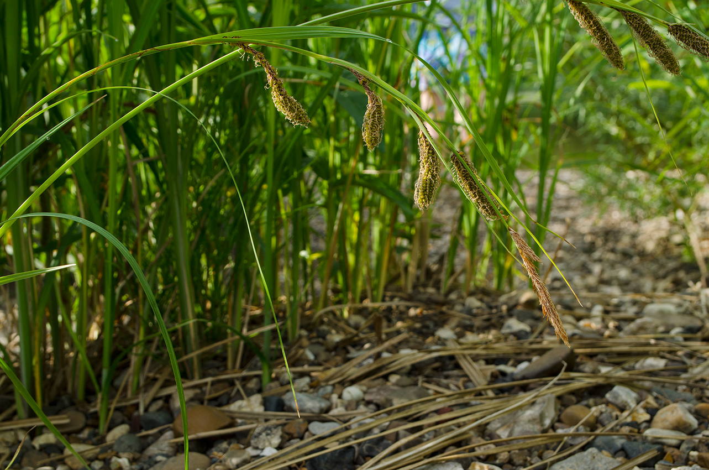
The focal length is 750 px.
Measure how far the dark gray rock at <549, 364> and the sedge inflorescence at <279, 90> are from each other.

About 34.4 cm

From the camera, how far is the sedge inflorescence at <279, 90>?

About 29.8 cm

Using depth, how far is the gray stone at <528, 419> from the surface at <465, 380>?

About 7.5 cm

